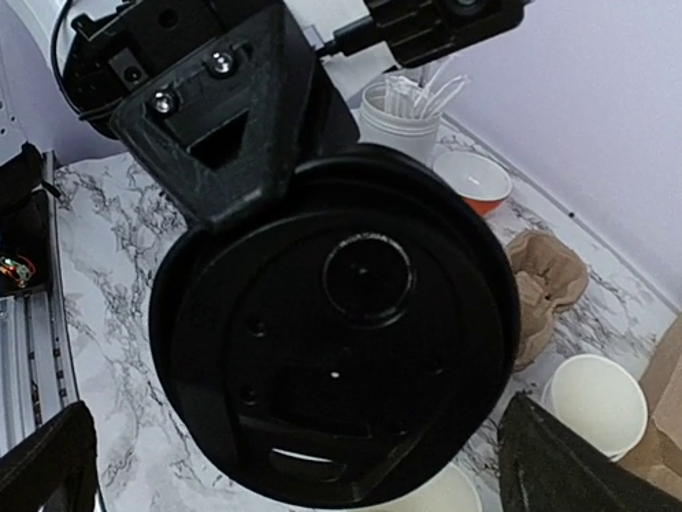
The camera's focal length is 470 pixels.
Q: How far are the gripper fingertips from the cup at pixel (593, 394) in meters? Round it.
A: 0.34 metres
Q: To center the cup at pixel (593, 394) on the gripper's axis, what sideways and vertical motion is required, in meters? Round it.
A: right: 0.24 metres / down: 0.19 metres
